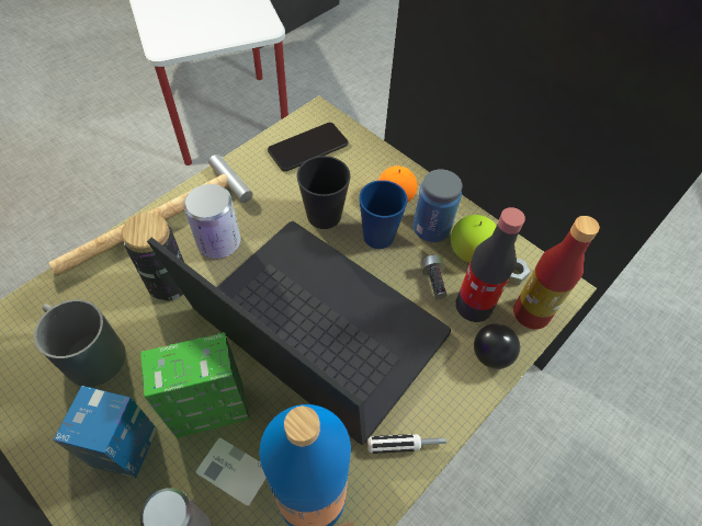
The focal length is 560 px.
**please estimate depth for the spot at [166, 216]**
96.2 cm

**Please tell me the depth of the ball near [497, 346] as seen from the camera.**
79.3 cm

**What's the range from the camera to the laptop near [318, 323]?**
86.0 cm

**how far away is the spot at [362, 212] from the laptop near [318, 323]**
19.0 cm

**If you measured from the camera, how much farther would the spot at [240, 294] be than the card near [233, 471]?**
13.7 cm

